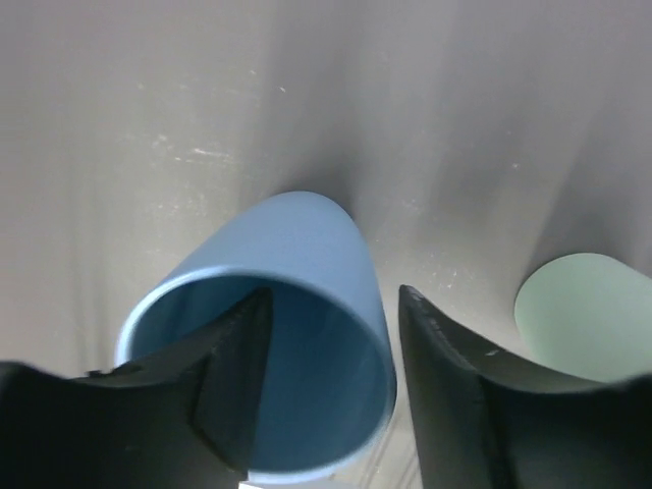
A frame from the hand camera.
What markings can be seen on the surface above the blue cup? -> Small pale scuffs and specks
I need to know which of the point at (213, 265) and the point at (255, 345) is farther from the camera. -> the point at (255, 345)
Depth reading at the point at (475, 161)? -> 181 mm
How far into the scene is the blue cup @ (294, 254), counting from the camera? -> 106 mm
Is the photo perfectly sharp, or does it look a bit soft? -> The photo looks a bit soft and blurry.
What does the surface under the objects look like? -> It is a plain grey surface.
